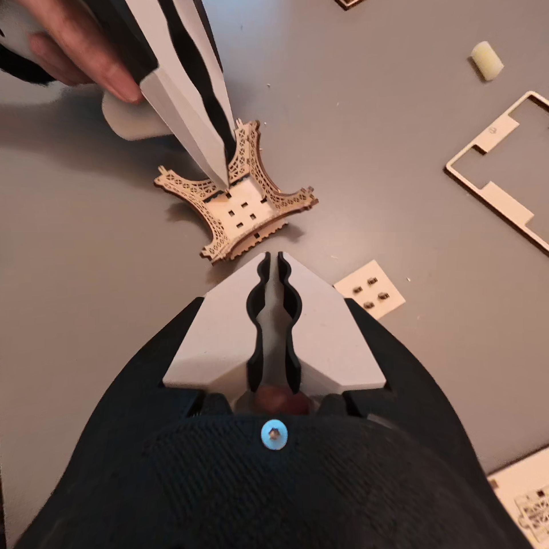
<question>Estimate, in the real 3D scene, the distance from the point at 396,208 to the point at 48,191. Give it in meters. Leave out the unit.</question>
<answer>0.26</answer>
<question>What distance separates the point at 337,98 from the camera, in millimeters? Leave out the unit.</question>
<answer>177</answer>
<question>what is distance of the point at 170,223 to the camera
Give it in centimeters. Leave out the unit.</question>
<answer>17</answer>
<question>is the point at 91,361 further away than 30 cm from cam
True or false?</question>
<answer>false</answer>
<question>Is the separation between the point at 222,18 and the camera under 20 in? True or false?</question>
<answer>true</answer>
